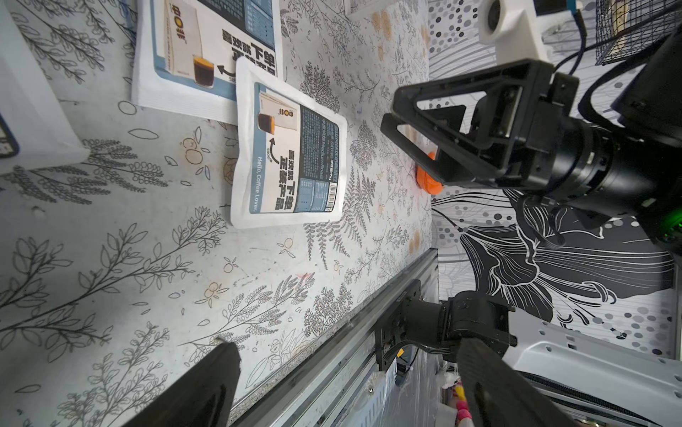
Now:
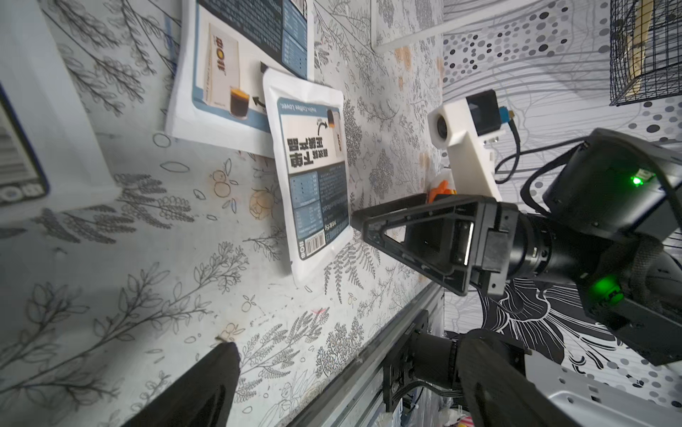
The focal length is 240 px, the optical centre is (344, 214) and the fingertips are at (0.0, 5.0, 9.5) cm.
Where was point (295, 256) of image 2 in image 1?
[274, 223]
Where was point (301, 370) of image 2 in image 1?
[289, 329]
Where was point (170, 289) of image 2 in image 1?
[150, 249]
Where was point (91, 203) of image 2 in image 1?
[61, 163]
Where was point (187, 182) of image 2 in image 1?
[157, 149]
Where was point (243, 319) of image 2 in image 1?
[226, 279]
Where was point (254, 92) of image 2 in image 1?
[218, 60]
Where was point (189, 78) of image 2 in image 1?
[150, 47]
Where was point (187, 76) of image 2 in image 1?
[147, 45]
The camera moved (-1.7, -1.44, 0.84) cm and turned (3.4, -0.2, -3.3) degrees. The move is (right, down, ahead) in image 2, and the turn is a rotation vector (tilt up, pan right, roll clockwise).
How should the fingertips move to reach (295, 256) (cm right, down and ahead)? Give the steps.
In image 1: (274, 223)
Lens distortion: small, but non-square pixels can throw off triangulation
Depth ≈ 15.8 cm
Right of the camera ≈ -3.3 cm
Down from the camera ≈ 2.6 cm
From the fingertips = (right, down, depth) − fingertips = (-3.3, 2.6, 15.8) − (0.0, 5.0, 9.5) = (-3.3, -2.4, 6.3) cm
Between the fingers? no
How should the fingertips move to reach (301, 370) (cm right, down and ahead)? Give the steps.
In image 1: (289, 329)
Lens distortion: small, but non-square pixels can throw off triangulation
Depth ≈ 18.4 cm
Right of the camera ≈ -3.3 cm
Down from the camera ≈ 11.1 cm
From the fingertips = (right, down, depth) − fingertips = (-3.3, 11.1, 18.4) − (0.0, 5.0, 9.5) = (-3.3, 6.1, 8.9) cm
Between the fingers? no
